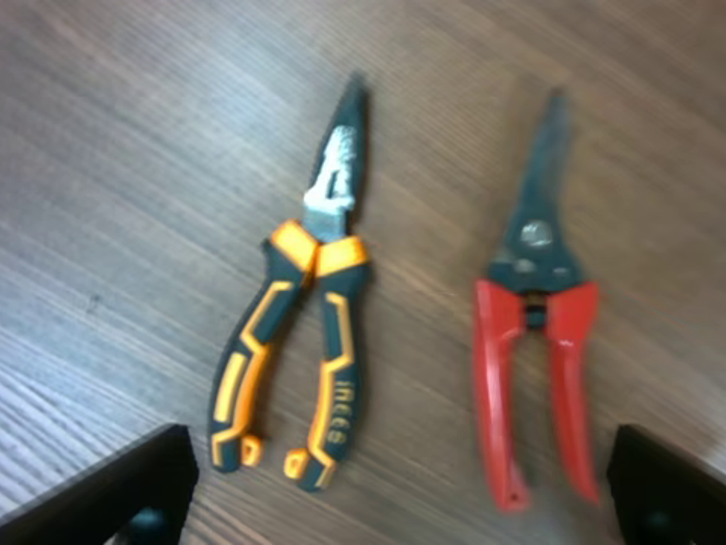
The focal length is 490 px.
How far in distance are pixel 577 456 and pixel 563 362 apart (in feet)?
0.13

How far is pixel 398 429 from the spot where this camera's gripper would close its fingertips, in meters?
0.12

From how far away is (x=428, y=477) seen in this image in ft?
0.70

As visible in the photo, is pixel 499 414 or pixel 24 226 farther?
pixel 24 226

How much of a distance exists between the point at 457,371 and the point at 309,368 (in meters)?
0.06

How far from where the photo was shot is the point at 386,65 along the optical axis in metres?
0.20

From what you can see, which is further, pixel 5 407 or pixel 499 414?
pixel 5 407

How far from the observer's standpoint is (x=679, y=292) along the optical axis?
0.668ft

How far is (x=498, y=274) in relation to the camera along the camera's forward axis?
195 millimetres

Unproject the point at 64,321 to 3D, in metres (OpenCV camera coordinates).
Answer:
(-0.124, 0.021, 0.214)

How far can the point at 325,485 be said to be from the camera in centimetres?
20.0

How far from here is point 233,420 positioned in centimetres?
19.3

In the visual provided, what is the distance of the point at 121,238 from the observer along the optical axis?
212 millimetres

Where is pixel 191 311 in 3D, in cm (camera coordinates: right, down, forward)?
(-7.1, 1.6, 21.2)

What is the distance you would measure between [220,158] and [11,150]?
0.08 metres

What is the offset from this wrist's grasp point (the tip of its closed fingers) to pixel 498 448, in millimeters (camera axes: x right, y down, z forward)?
(47, 37, 99)

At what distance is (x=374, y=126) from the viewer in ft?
0.67

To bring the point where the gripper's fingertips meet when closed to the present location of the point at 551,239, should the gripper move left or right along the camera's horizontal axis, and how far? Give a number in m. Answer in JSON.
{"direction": "right", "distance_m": 0.067}

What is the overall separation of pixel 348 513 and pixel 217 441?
0.221 ft

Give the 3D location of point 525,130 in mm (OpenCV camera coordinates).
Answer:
(69, -60, 203)

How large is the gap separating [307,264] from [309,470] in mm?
82

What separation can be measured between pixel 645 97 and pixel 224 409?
0.707 feet

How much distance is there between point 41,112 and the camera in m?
0.21

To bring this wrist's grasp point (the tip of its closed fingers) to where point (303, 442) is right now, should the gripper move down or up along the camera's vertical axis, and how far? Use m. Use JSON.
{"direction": "down", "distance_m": 0.039}
